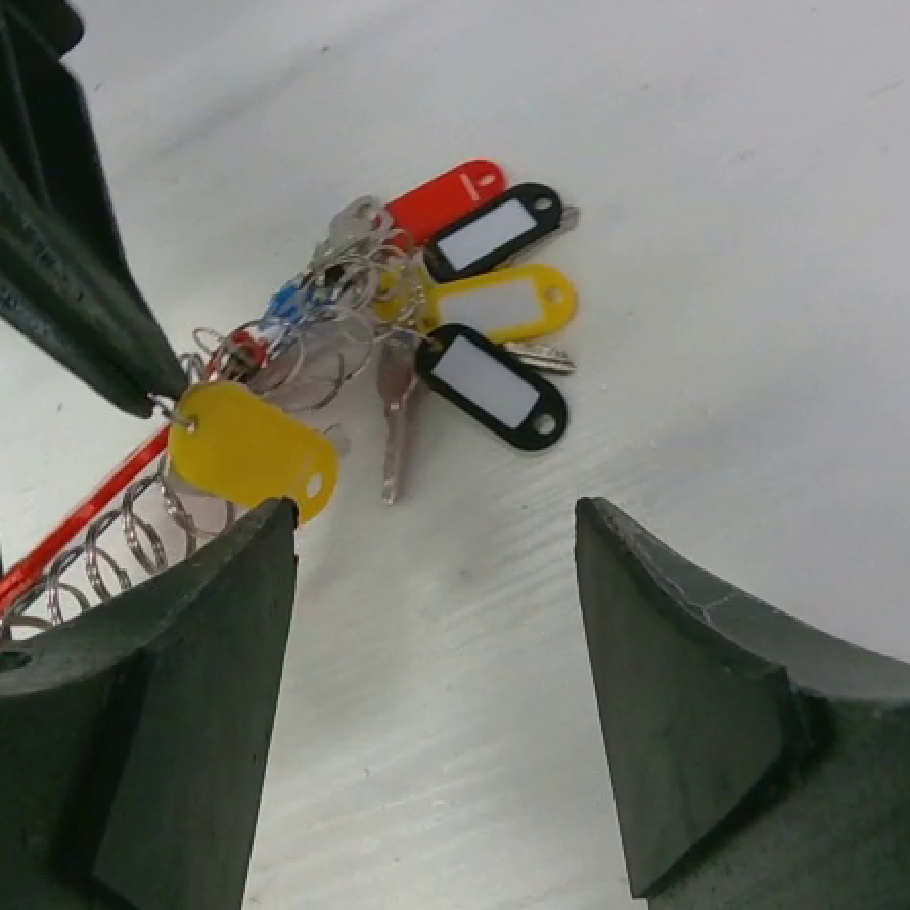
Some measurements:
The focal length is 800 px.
1. After rotating the image a quarter turn to the right, would the yellow tag at (x=244, y=450) sit below or above the stamped key at (x=397, y=377)?
above
2. To crop this photo so the red tag at (x=434, y=205) stays in but the yellow tag at (x=244, y=450) is cut off, which side should I trim from, right or left?
left
3. If both were identical tools, which would look larger to this wrist camera, the red tag at (x=434, y=205) or the yellow tag at (x=244, y=450)?
the yellow tag
